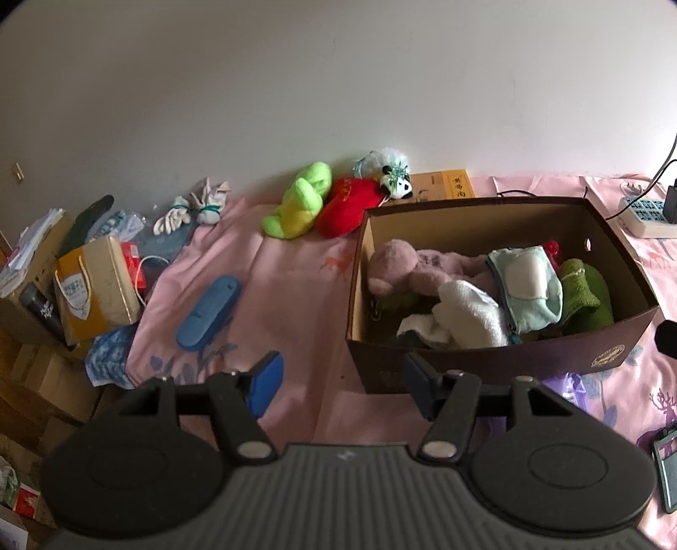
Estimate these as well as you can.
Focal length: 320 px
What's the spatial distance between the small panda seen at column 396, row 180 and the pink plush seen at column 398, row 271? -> 0.30 m
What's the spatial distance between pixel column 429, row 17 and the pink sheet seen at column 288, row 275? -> 0.53 m
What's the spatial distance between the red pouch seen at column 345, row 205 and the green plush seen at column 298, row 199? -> 0.08 m
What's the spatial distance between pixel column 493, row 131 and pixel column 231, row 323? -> 0.60 m
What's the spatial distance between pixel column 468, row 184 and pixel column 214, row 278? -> 0.52 m
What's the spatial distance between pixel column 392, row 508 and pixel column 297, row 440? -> 0.33 m
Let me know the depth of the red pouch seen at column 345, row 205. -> 0.54 m
